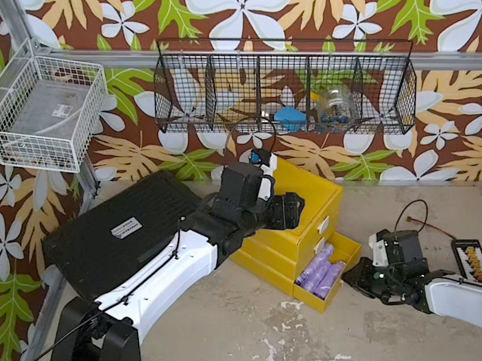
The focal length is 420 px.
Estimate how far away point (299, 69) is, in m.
0.950
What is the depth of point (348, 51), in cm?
95.8
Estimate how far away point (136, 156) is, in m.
1.198
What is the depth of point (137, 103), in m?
1.060
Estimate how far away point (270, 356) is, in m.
0.912
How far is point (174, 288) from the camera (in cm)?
54.0
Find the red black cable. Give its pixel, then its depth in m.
(409, 219), 1.149 m
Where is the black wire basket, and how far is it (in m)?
(260, 85), 0.991 m
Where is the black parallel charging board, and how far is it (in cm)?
(475, 267), 103.9 cm
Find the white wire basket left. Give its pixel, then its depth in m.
(42, 113), 0.871 m
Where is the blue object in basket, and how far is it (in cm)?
(291, 119), 95.7 cm
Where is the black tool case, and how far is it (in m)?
(102, 240), 1.007 m
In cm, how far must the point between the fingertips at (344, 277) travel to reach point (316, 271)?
6.5
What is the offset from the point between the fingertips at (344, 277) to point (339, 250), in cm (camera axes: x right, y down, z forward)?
-0.1, -5.9, 6.2
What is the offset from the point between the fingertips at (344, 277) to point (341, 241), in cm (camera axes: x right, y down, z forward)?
0.5, -8.1, 6.0
